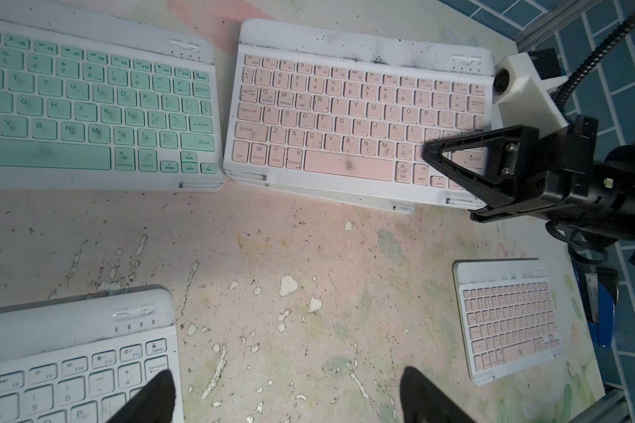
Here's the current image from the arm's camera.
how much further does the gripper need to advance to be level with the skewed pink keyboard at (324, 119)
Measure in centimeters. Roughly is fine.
19cm.

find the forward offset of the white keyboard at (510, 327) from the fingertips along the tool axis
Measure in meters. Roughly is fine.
0.20m.

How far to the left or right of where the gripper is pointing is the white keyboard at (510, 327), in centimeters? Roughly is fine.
33cm to the right.

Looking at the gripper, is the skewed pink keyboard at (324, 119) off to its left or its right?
Right.

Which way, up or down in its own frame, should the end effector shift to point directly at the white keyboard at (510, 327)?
Down.

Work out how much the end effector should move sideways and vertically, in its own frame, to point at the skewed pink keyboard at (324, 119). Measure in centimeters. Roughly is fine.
3cm to the right, 6cm up.

